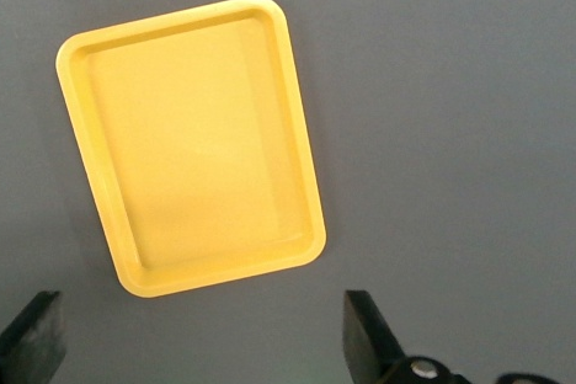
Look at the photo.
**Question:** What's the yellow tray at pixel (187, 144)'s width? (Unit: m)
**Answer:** 0.266 m

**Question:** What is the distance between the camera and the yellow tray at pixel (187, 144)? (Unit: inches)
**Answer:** 23.2 in

